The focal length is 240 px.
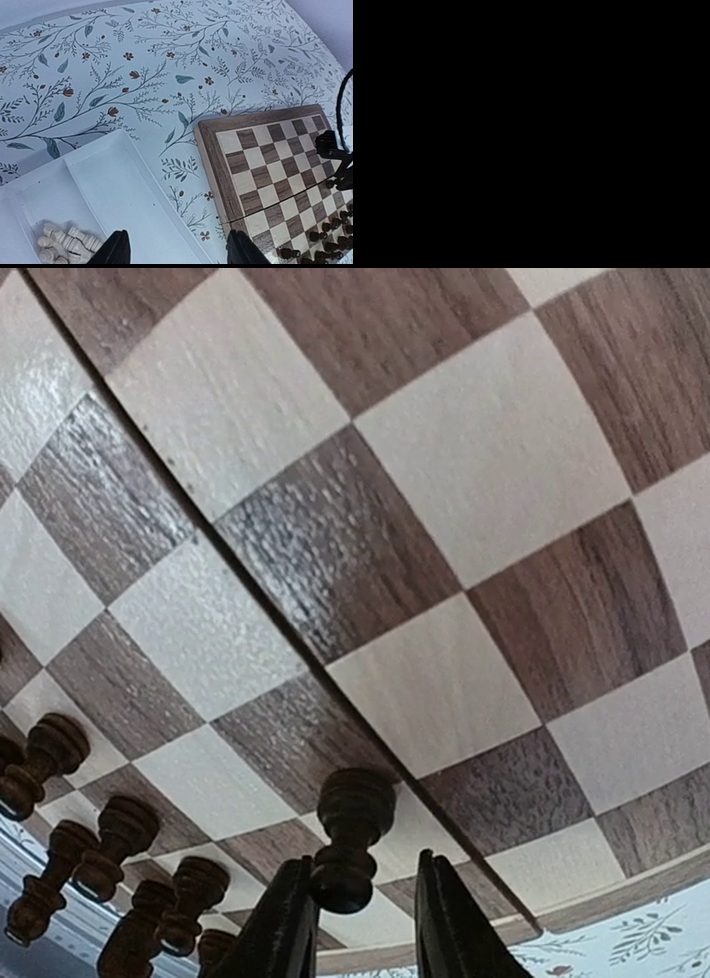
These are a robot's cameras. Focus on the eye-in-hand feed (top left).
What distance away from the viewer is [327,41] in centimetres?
63.6

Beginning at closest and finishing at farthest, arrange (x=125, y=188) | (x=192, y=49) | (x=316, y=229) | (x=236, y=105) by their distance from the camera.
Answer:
1. (x=125, y=188)
2. (x=316, y=229)
3. (x=236, y=105)
4. (x=192, y=49)

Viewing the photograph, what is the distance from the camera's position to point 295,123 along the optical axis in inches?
15.01

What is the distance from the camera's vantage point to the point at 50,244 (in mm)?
223

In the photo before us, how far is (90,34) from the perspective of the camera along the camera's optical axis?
0.37 meters

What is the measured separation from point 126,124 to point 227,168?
0.492 feet

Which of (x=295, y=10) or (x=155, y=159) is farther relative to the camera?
(x=295, y=10)

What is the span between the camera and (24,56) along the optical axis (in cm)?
32.0

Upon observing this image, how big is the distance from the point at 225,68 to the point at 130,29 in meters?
0.19

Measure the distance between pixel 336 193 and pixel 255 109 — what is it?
0.21m

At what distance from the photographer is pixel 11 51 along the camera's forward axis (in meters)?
0.32

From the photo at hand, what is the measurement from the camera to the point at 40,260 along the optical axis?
19.6cm

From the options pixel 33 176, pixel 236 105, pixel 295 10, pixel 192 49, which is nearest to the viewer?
pixel 33 176

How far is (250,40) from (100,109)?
14.19 inches

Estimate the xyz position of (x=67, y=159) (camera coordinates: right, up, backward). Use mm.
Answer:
(-127, -33, -256)

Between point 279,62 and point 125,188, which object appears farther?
point 279,62

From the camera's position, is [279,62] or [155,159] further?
[279,62]

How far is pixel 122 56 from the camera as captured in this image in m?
0.37

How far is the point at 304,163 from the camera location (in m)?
0.35

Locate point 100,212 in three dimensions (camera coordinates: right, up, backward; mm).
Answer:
(-90, -97, -264)

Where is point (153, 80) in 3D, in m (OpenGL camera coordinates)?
(-0.036, 0.081, -0.366)

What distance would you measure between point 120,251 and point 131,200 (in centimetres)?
20.6

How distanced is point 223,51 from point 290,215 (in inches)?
12.63
